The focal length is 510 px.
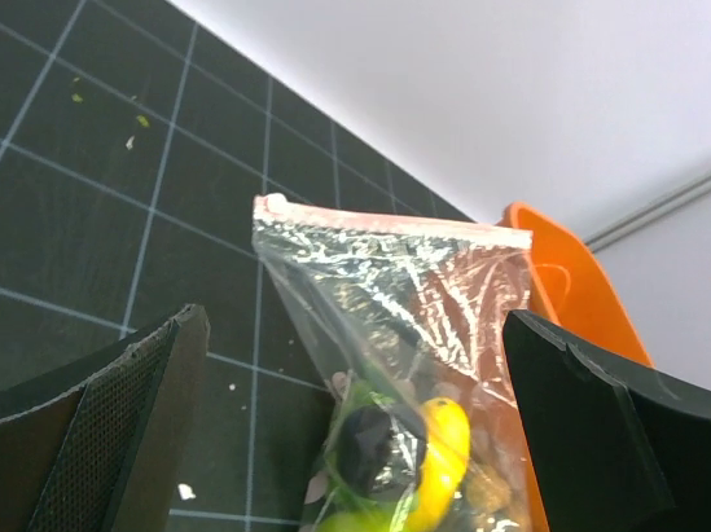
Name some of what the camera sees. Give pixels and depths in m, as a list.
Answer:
- bag (399, 317): 0.427 m

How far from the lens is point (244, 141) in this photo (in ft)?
1.755

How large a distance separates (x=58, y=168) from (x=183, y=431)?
307 millimetres

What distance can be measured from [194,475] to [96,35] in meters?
0.388

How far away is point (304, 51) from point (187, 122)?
232mm

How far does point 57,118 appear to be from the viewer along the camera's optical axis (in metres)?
0.383

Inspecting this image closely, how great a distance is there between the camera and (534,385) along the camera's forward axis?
124 millimetres

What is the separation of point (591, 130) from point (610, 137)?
43mm

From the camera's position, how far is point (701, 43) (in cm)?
68.4

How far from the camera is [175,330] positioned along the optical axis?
0.432 ft

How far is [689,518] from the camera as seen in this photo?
2.64 inches

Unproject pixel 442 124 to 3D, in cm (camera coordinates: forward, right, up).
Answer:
(75.7, 13.0, 21.2)

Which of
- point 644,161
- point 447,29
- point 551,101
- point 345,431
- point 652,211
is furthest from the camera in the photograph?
point 652,211

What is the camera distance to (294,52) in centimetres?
64.6

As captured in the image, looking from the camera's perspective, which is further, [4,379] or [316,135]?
[316,135]

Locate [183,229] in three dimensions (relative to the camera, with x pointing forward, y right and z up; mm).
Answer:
(416, -140, 30)

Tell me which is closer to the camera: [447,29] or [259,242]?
[259,242]

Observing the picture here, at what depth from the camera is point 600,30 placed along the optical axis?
25.91 inches
